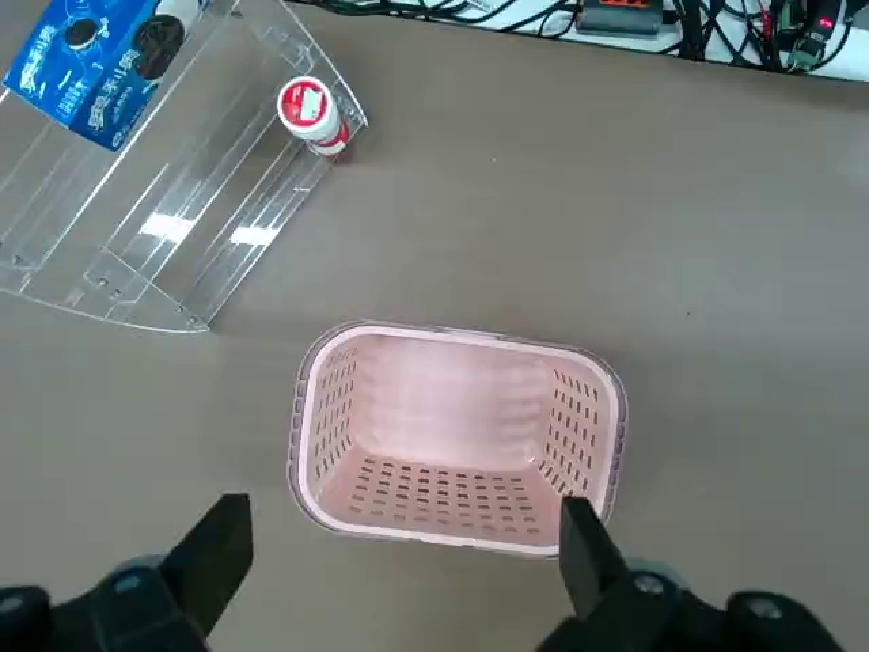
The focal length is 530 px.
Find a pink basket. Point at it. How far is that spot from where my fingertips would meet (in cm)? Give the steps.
Where the fingertips would meet: at (408, 504), depth ≈ 15.6 cm
Pink basket: at (436, 435), depth ≈ 64.9 cm
Forward = object depth - fingertip depth = 64.9 - 15.6 = 49.3 cm
Right of the fingertips ≈ 0.8 cm
Down from the fingertips ≈ 7.5 cm
Distance = √(forward² + right² + down²) = √(49.3² + 0.8² + 7.5²) = 49.9 cm
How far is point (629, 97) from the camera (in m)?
0.625
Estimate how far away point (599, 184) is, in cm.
63.3
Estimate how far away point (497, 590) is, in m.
0.671
